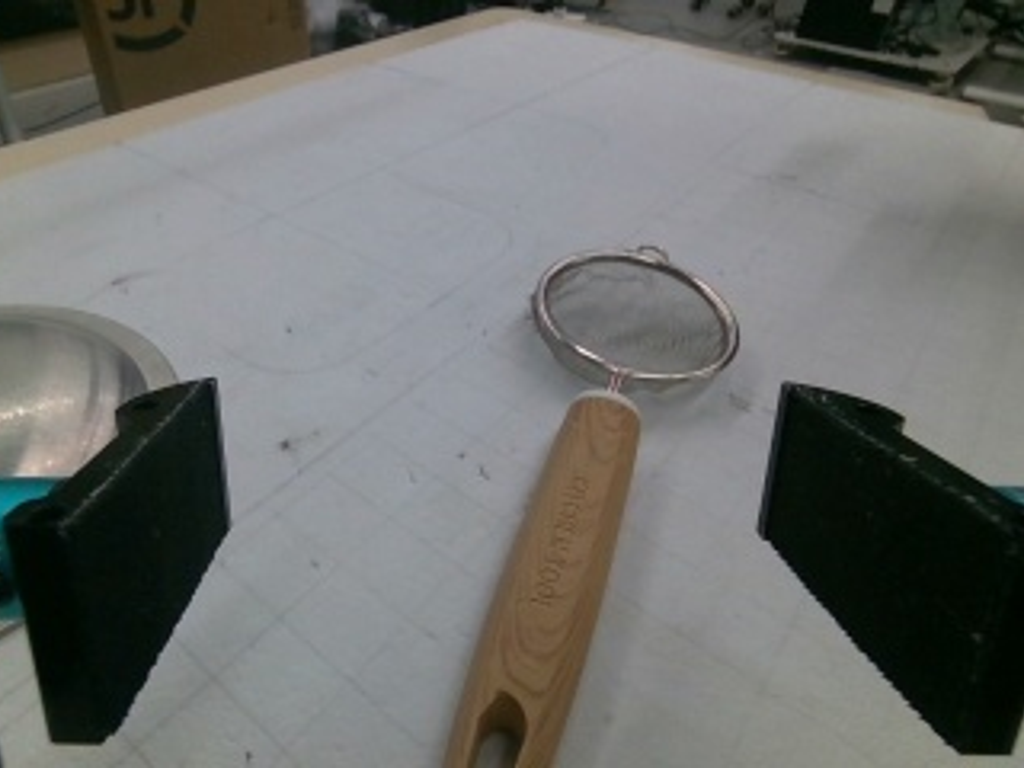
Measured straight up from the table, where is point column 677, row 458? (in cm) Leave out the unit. 0.0
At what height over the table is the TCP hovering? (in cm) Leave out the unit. 7.1
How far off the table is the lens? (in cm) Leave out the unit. 15.0
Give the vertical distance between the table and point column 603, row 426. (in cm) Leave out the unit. 1.9
